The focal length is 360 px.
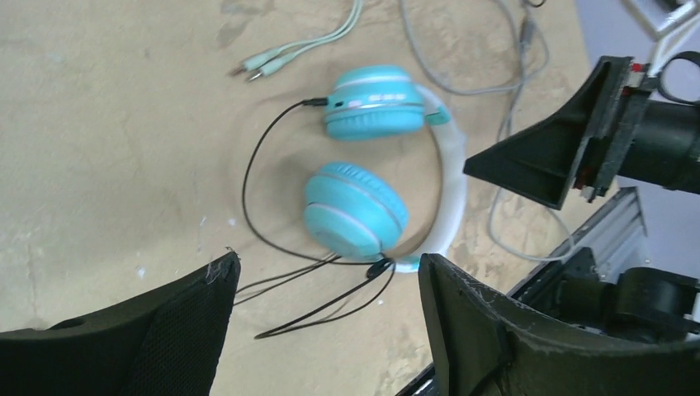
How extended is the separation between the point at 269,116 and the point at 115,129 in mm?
111

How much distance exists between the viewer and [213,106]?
27.7cm

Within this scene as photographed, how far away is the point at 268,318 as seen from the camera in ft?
0.971

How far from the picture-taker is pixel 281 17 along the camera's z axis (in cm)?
30.8

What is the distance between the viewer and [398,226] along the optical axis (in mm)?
277

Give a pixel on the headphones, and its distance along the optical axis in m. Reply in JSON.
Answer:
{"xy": [355, 206], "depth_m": 0.259}

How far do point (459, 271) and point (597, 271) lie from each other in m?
0.549

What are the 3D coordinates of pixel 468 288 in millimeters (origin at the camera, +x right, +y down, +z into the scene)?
(35, 27, 109)

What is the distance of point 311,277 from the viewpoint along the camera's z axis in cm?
31.7

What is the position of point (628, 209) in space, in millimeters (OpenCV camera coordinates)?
(490, 14, 630)

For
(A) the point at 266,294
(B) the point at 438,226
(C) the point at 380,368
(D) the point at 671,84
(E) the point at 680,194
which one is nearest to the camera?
(A) the point at 266,294

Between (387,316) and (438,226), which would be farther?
(438,226)

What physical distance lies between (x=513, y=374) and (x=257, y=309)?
0.835ft

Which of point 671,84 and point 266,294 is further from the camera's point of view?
point 671,84

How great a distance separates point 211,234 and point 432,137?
25.1 centimetres

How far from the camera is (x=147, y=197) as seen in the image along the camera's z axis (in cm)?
25.3

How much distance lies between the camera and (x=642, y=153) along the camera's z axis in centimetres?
23.7

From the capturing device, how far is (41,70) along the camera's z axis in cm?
22.4
